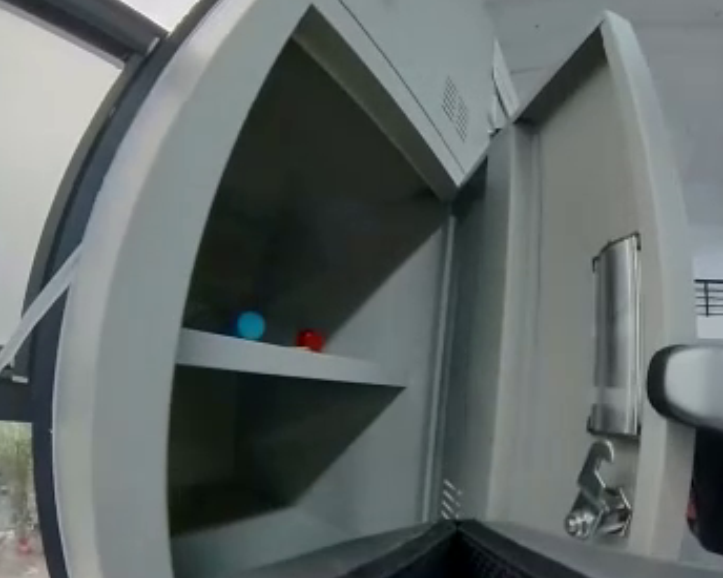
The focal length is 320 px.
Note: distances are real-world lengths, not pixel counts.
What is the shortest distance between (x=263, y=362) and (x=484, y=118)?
18.22 inches

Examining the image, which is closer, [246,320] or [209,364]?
[209,364]

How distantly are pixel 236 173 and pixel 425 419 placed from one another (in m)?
0.403

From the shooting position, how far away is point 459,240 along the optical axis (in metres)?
0.362

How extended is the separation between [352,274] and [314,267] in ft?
0.276

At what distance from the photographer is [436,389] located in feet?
1.050

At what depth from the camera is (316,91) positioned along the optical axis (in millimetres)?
284

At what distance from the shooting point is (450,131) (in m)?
0.348

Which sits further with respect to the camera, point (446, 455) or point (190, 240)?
point (446, 455)

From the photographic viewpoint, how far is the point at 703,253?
4.011 meters

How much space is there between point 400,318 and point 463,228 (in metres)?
0.130

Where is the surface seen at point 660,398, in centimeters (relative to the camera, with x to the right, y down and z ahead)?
(8.5, 2.8, 6.1)

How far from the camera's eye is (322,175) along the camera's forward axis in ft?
1.383

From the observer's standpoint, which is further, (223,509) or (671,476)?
(223,509)

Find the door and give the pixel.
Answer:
[585,255]

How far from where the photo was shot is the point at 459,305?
13.21 inches

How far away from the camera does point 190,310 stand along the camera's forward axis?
531 mm

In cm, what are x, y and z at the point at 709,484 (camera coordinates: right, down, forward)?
(12.7, 6.8, 5.7)
